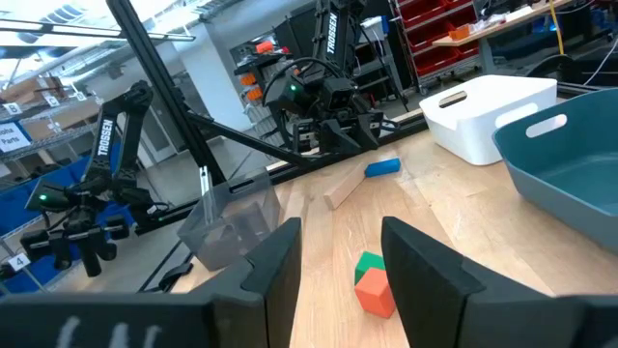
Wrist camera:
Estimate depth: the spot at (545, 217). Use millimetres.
around 318 mm
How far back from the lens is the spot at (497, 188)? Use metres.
around 0.391 m
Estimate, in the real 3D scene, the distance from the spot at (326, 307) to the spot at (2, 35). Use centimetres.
around 432.2 cm
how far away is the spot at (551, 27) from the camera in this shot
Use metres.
around 2.520 m
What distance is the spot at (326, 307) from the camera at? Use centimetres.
around 33.0 cm
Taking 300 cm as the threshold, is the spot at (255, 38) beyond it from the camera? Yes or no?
yes
